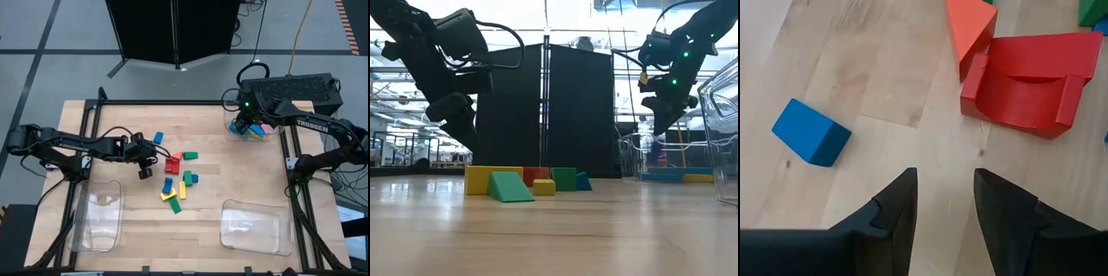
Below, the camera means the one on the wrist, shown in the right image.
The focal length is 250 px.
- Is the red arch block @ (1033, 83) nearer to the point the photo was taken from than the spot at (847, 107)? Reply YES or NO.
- YES
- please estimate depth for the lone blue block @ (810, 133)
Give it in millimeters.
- 157 mm
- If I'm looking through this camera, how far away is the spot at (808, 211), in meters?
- 0.168 m
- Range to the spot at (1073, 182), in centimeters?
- 14.6 cm
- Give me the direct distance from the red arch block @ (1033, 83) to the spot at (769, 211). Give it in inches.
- 7.7 in
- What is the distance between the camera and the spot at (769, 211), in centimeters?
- 17.2 cm
